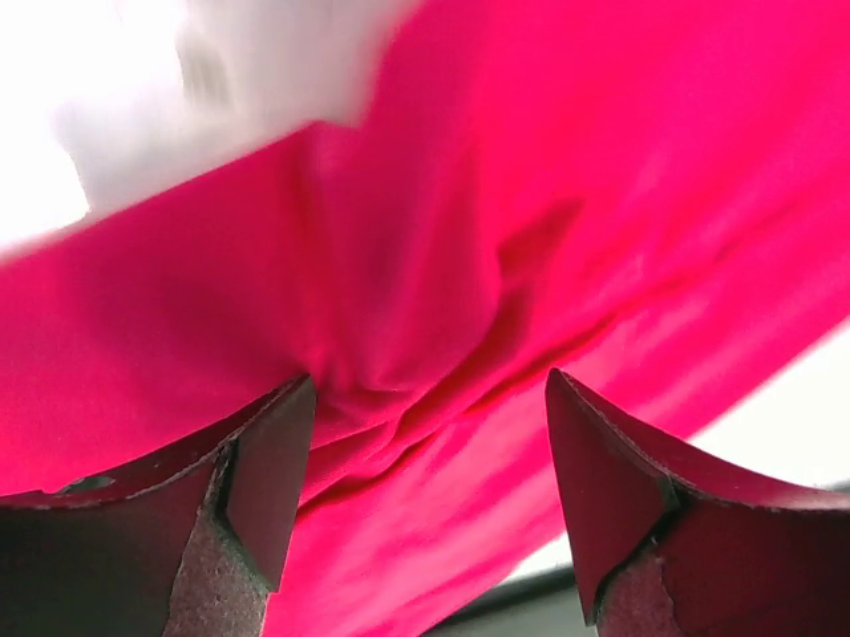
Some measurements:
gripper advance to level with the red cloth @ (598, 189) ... 0.043 m
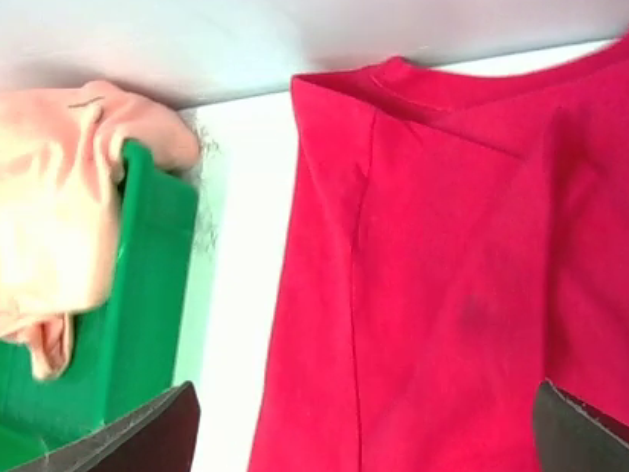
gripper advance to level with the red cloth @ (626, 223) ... 0.129 m
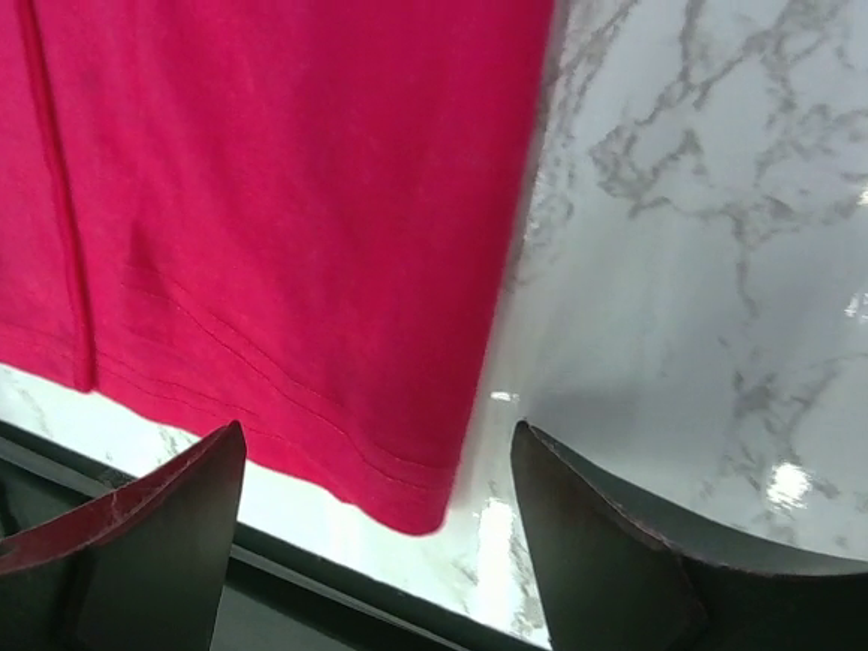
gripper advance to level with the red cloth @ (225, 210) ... 0.065 m
